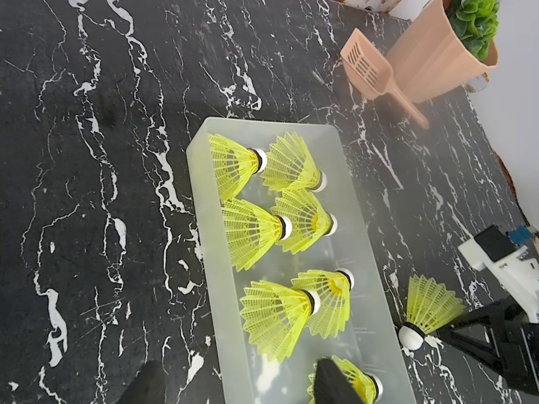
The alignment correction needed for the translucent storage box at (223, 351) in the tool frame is 16 mm left and 156 mm down.
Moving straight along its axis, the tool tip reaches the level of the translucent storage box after 133 mm.
